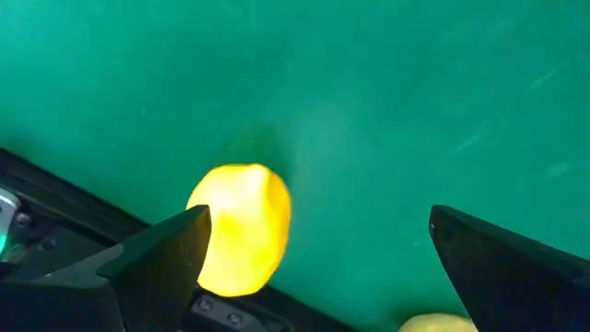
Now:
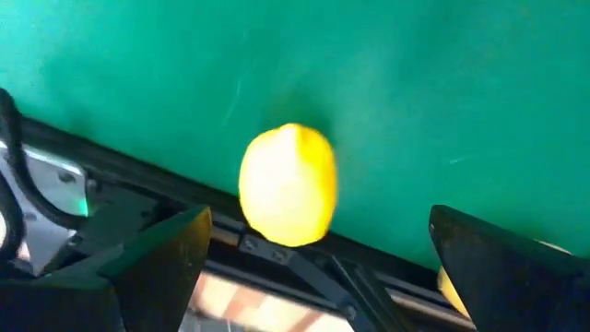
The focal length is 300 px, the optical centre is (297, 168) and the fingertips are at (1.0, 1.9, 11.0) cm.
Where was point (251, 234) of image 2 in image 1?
[207, 295]
